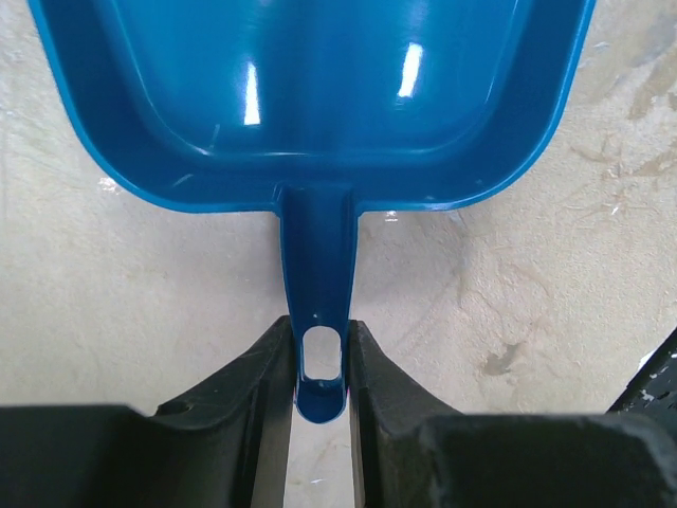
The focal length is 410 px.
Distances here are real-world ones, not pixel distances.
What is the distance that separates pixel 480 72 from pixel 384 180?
0.129 ft

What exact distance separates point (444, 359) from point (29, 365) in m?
0.18

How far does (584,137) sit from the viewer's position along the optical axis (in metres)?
0.12

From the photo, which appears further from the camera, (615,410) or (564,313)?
(615,410)

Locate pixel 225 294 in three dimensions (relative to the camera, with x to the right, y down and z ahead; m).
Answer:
(-0.045, 0.014, 0.157)

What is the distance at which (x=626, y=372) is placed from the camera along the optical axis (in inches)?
7.59

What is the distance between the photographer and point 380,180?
0.12m

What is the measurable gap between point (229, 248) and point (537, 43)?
11.0 centimetres

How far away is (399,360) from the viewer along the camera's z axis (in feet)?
0.60

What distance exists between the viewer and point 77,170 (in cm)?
12.6

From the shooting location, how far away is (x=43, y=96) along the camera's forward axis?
0.11m

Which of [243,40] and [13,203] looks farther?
[13,203]

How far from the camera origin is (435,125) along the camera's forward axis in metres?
0.12

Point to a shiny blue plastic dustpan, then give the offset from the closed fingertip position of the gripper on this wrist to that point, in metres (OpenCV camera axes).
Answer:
[317, 95], offset (0.001, -0.069, -0.034)

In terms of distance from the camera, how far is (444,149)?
122mm

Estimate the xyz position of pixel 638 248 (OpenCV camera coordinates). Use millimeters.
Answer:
(108, -3, 150)

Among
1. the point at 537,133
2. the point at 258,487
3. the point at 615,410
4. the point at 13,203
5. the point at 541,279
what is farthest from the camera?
the point at 615,410

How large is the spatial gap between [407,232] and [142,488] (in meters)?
0.12
